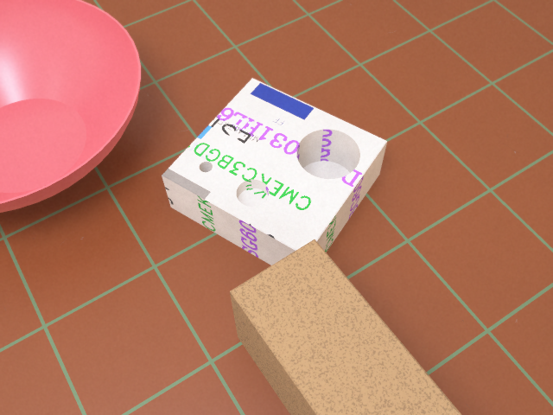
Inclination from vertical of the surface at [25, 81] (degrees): 52
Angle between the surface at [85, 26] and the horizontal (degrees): 58
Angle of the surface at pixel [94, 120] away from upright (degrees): 53
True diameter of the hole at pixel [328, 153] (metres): 0.03
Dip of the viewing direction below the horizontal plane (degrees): 57
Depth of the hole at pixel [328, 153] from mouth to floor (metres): 0.03
